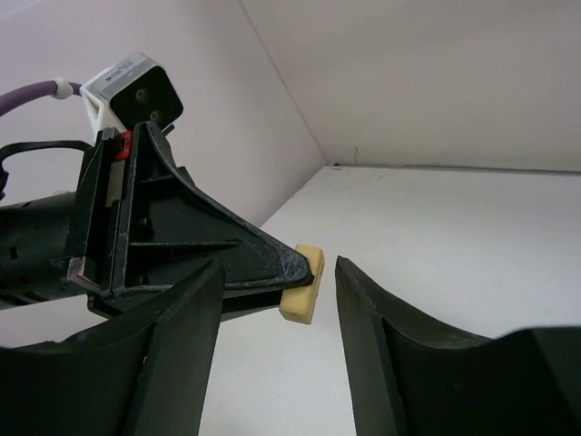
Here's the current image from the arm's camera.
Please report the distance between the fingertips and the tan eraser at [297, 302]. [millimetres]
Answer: 20
